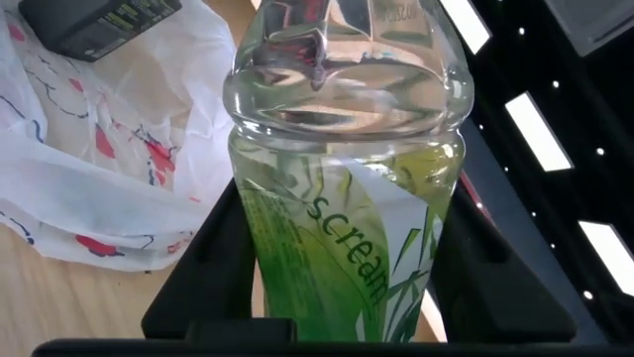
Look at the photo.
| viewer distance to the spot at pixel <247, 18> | 56.7 cm. |
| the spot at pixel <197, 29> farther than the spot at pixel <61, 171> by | 18.2 cm. |
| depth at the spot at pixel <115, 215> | 18.9 cm. |
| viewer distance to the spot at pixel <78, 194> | 17.1 cm. |
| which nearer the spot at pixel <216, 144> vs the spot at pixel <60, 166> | The spot at pixel <60, 166>. |
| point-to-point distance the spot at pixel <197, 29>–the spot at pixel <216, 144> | 12.3 cm. |
